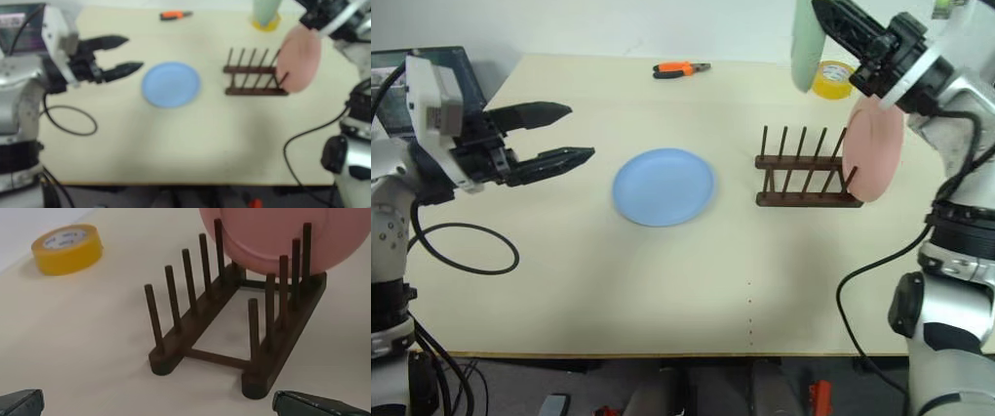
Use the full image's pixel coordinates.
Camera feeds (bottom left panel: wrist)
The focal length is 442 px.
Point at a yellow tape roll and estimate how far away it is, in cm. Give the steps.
Location: (66, 248)
Endpoints: (34, 261), (99, 239)
Size in the image = √((99 − 34)² + (261 − 239)²) = 69 px
Real size ≈ 10.3 cm
Depth = focal length × real size / size in the image = 442 × 10.3 / 69 = 66.0 cm
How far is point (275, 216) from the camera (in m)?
0.429
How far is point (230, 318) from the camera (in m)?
0.475
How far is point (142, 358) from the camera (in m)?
0.453
